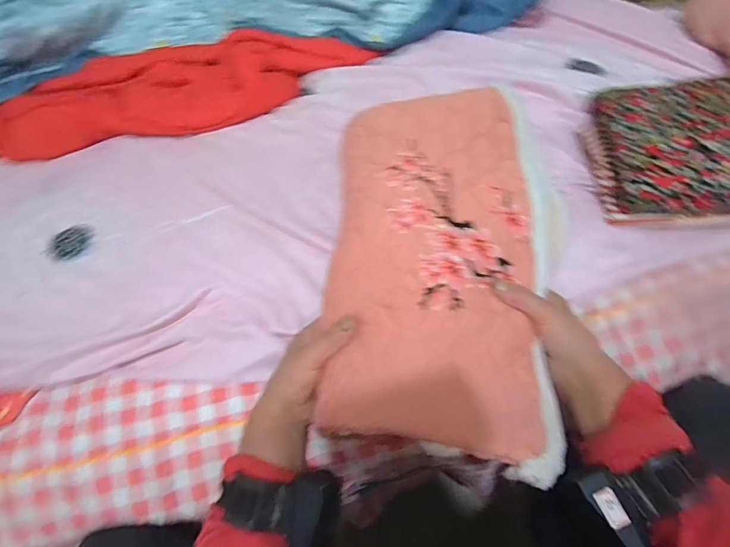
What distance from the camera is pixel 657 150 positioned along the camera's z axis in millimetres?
458

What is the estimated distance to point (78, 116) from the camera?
24.88 inches

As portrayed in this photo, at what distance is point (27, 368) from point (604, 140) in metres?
0.718

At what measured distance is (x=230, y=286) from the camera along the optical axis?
473 mm

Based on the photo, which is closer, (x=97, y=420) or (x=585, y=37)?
(x=97, y=420)

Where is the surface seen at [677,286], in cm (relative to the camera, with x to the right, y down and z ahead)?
(33.1, 1.4, 43.5)

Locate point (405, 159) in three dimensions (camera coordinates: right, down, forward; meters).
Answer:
(0.043, -0.120, 0.435)

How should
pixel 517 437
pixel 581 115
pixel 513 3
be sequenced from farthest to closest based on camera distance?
1. pixel 513 3
2. pixel 581 115
3. pixel 517 437

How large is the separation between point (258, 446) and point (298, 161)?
0.384m

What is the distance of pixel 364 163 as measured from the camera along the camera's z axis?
45.1cm

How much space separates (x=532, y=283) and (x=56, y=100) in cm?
76.9

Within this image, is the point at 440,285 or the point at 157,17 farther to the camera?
the point at 157,17

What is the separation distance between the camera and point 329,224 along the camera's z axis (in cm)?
51.6

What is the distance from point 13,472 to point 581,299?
1.909 ft

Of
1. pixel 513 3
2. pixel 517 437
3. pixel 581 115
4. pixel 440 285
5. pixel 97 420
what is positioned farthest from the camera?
pixel 513 3

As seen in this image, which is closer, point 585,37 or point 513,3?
point 585,37

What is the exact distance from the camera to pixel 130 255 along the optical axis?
0.506 meters

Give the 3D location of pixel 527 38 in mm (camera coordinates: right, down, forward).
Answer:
(267, -385, 676)

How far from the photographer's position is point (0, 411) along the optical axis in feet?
1.348

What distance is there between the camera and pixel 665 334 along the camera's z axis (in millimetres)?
423

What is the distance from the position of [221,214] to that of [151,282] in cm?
12.1

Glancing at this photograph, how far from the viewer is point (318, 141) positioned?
0.596m

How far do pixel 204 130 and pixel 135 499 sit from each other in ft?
1.631
